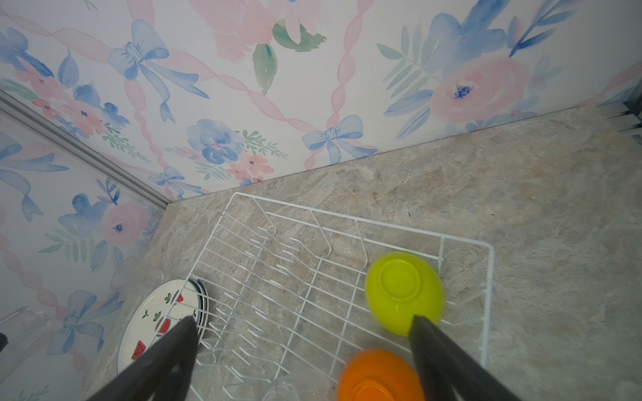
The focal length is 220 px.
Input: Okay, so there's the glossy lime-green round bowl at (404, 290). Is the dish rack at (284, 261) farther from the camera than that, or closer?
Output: farther
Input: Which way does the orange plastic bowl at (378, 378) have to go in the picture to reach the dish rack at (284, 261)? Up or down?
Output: up
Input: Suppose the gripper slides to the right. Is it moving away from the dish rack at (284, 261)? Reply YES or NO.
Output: YES
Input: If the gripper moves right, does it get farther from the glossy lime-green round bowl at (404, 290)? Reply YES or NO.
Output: NO
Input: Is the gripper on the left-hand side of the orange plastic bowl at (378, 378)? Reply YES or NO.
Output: YES
